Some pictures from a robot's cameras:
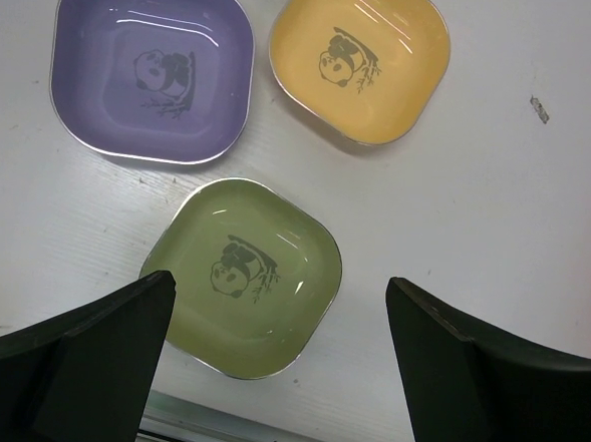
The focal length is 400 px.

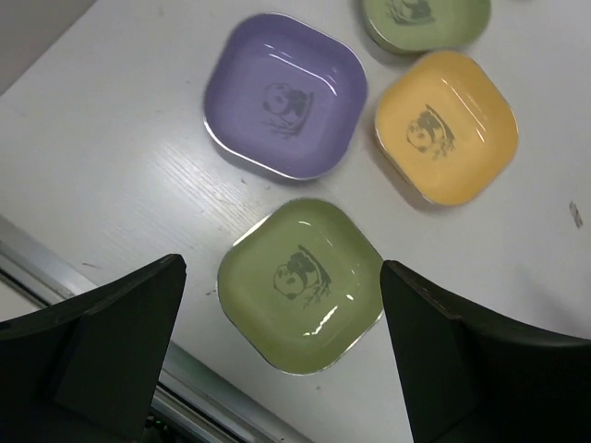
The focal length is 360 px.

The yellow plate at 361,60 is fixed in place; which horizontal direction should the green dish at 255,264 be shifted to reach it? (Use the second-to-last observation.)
right
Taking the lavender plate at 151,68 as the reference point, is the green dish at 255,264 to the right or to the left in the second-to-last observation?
right
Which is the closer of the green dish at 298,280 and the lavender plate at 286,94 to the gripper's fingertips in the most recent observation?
the green dish
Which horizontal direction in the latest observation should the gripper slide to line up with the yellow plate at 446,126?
right
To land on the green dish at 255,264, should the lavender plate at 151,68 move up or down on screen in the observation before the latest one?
down
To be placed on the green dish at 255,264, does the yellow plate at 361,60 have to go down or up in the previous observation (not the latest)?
down
